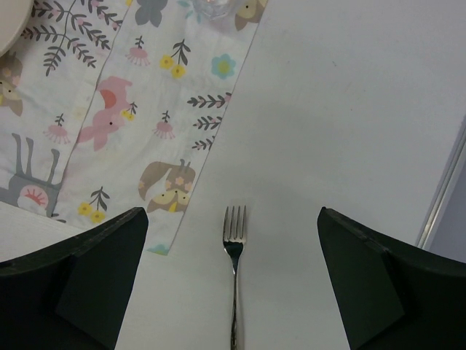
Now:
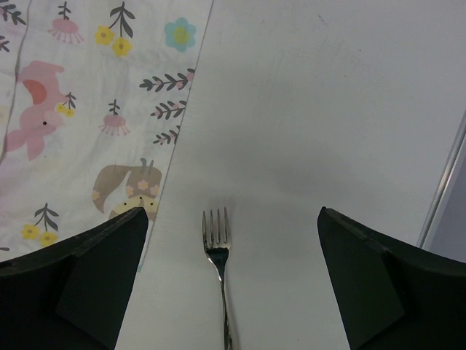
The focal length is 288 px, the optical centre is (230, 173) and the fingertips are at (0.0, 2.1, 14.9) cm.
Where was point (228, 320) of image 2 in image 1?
[237, 315]
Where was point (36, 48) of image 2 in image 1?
[114, 67]
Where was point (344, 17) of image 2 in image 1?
[352, 64]
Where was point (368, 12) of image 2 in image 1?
[372, 61]
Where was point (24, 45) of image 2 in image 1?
[106, 64]
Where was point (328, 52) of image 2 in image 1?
[338, 90]
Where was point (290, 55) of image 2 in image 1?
[307, 89]
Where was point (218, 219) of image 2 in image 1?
[237, 215]
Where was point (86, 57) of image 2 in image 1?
[150, 76]
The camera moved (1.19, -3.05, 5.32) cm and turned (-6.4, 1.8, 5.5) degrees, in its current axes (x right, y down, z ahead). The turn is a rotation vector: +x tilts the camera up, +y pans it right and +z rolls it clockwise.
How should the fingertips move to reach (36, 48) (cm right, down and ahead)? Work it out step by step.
Same point in image 1: (114, 67)
Lens distortion: small
Without the rotation = (114, 67) rotated by (6.4, -1.8, -5.5) degrees = (86, 40)
Disparity in x = 86 - 36 = 50 px
Pixels from centre = 86 - 230 = -144 px
Depth = (focal length * move right - pixels from centre * move ahead) / disparity = (288 * 1.19 - (-144) * 5.32) / 50 = (342.72 - (-766.08)) / 50 = 1108.8 / 50 = 22.2 cm
Right of the camera ≈ -15.2 cm
Down from the camera ≈ -9.8 cm
From the fingertips = (right, down, depth) - fingertips = (-15.2, -9.8, 22.2) - (0.0, 2.1, 14.9) = (-15.2, -11.9, 7.3) cm
Would closing now pinch that exact spot? no
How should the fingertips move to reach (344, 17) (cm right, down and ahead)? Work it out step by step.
Same point in image 1: (352, 64)
Lens distortion: small
Without the rotation = (352, 64) rotated by (6.4, -1.8, -5.5) degrees = (335, 16)
Disparity in x = 335 - 344 = -9 px, too small to triangulate
Depth ≈ 25.3 cm
Right of the camera ≈ 10.1 cm
Down from the camera ≈ -13.9 cm
From the fingertips = (right, down, depth) - fingertips = (10.1, -13.9, 25.3) - (0.0, 2.1, 14.9) = (10.1, -16.0, 10.4) cm
Would closing now pinch that exact spot? no
